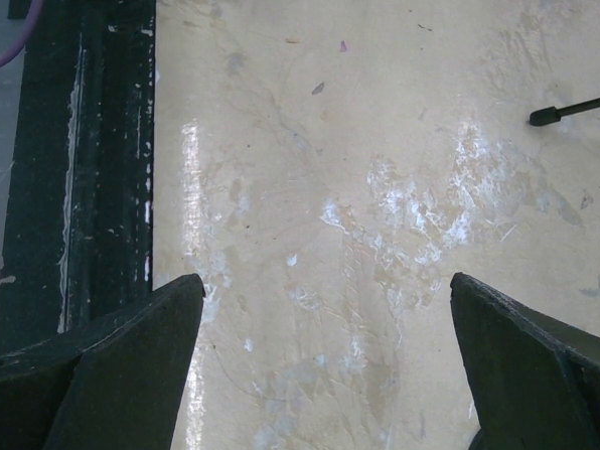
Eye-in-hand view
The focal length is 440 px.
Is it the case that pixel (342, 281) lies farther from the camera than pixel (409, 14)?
no

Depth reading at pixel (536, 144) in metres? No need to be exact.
0.35

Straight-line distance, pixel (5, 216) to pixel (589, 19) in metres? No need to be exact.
0.52

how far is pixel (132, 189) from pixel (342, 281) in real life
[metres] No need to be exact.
0.18

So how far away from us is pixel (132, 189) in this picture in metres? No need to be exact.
0.36

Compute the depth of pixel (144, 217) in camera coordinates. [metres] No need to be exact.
0.35

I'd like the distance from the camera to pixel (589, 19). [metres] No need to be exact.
0.38

